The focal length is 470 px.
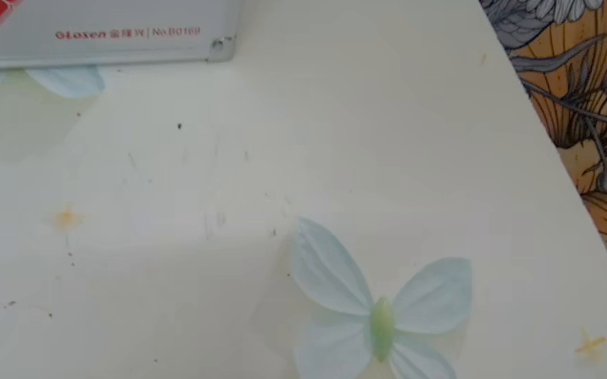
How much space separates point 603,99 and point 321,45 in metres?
0.20

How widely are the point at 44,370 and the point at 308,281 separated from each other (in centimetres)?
12.9

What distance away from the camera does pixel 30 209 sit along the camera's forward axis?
21.3cm

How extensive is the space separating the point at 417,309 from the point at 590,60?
0.24 meters

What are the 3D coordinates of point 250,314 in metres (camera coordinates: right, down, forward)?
(-0.026, 0.057, 0.222)

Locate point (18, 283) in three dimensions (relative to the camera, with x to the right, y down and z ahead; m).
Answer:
(-0.127, 0.039, 0.194)

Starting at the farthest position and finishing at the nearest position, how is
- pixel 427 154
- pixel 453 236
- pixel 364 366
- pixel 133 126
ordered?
pixel 427 154 → pixel 453 236 → pixel 133 126 → pixel 364 366

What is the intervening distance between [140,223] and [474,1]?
328 millimetres

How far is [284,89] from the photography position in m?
0.30

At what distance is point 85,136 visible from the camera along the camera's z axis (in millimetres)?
243

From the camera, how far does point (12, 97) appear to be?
241 mm

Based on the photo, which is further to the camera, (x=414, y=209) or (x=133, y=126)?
(x=414, y=209)

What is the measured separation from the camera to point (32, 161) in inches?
8.90

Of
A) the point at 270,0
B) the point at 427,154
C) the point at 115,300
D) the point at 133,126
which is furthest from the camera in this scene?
the point at 270,0

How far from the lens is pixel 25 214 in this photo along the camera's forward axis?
0.691 ft

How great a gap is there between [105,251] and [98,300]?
2.3cm

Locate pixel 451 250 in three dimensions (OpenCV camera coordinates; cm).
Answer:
(8.4, 3.5, 28.2)

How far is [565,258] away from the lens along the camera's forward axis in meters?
0.31

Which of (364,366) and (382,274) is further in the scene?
(382,274)

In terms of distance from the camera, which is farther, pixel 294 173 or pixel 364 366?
pixel 294 173

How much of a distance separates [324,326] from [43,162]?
6.31 inches

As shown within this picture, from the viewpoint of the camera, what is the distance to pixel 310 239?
0.835 ft

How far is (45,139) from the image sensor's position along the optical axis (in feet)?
0.77
